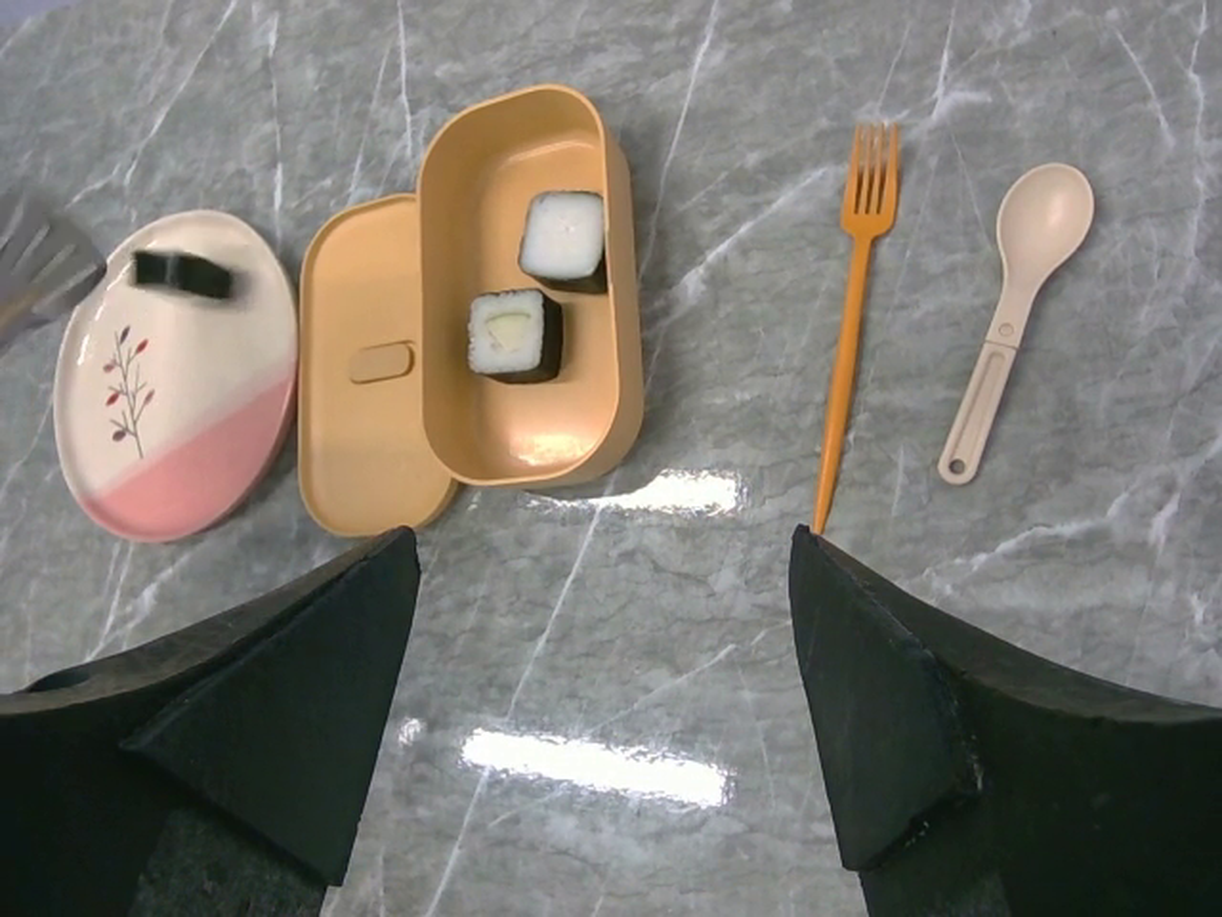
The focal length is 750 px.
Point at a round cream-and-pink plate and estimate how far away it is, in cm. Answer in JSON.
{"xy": [176, 383], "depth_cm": 46.5}
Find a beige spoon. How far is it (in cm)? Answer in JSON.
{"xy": [1045, 214], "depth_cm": 29.8}
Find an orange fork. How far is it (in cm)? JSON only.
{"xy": [871, 190], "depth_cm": 33.3}
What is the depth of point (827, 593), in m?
0.119
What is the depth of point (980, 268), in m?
0.314
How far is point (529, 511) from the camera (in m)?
0.375
